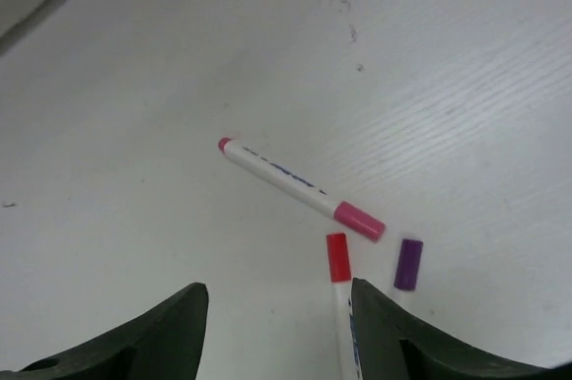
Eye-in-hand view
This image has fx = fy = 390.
The horizontal offset in the image from the tool tip to the red-capped pen at pixel x=342, y=326 is 3.7 cm right.
To center on the pink-capped pen at pixel x=301, y=187, the arm must translate right.
